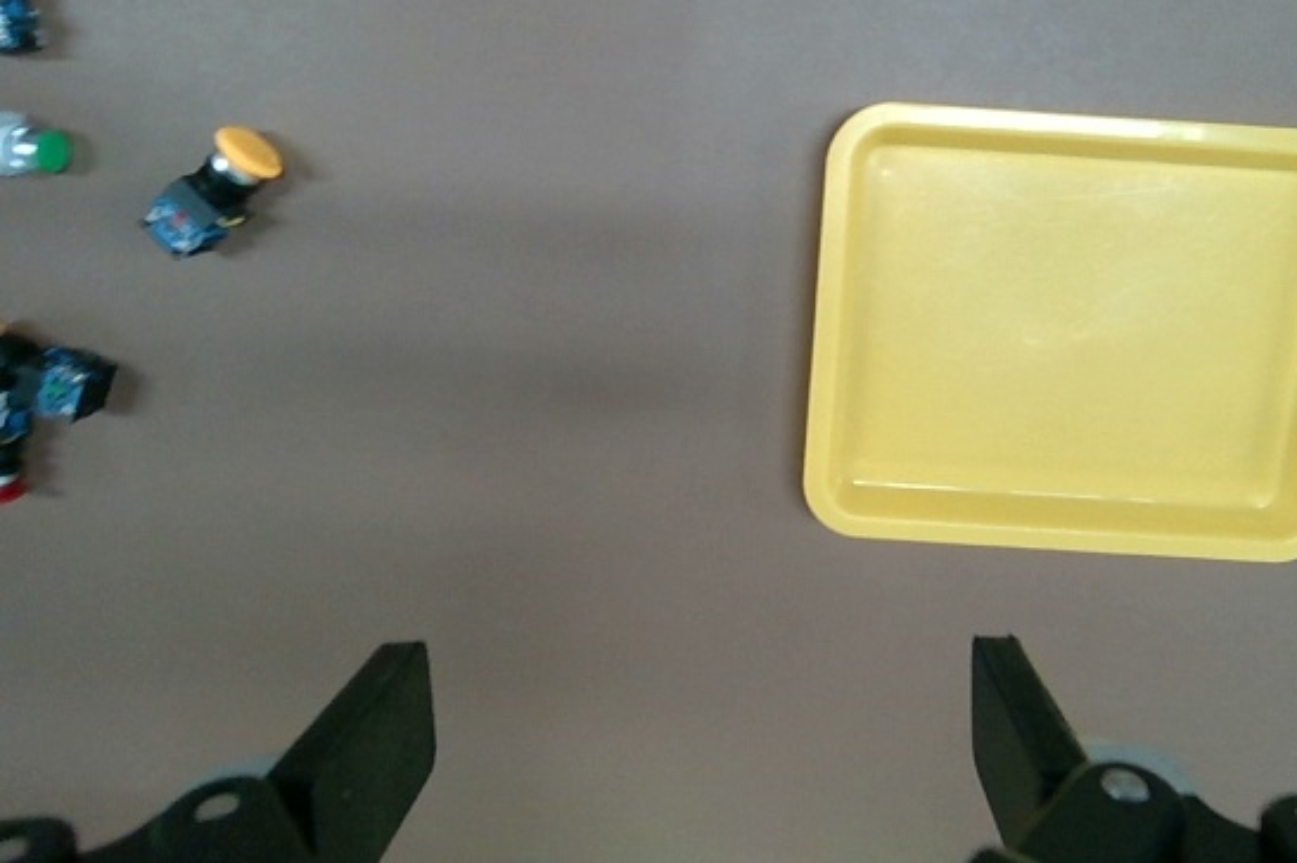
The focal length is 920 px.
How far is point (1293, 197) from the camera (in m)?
0.553
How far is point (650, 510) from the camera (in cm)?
60.0
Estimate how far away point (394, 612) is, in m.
0.618
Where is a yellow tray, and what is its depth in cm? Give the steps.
Location: (1099, 328)
Edges: (1090, 548), (1117, 120)
Size in the image = √((1117 − 1090)² + (548 − 120)²) = 429 px
True size ≈ 26.2 cm
Distance = focal length × true size / size in the image = 920 × 26.2 / 429 = 56.2 cm
